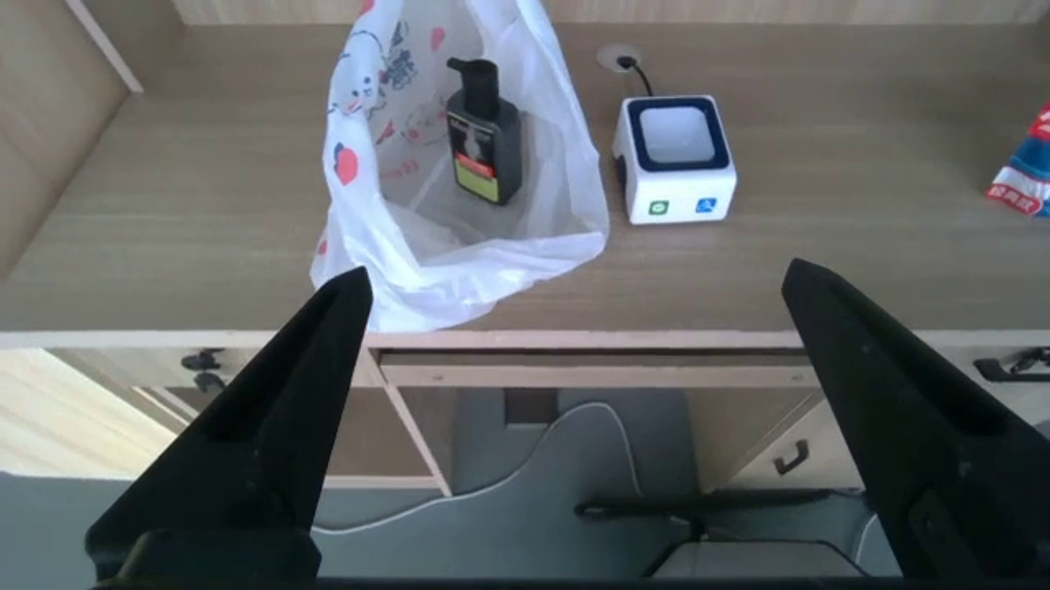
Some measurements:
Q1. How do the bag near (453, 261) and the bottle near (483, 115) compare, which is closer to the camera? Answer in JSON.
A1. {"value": "bag"}

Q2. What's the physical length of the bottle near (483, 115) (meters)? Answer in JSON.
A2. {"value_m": 0.134}

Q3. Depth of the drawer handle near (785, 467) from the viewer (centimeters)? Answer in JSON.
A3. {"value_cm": 80.4}

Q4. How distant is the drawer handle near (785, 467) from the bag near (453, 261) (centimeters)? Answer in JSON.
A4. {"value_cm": 66.2}

